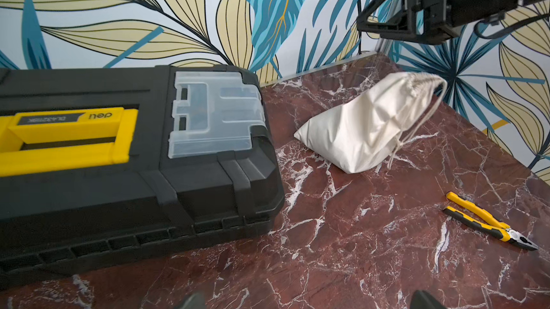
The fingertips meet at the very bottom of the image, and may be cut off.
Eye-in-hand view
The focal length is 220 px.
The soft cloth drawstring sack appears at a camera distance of 41 centimeters.
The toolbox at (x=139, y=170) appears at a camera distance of 20 centimeters.
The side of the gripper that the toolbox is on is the left.
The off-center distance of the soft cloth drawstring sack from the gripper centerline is 9 centimeters right.
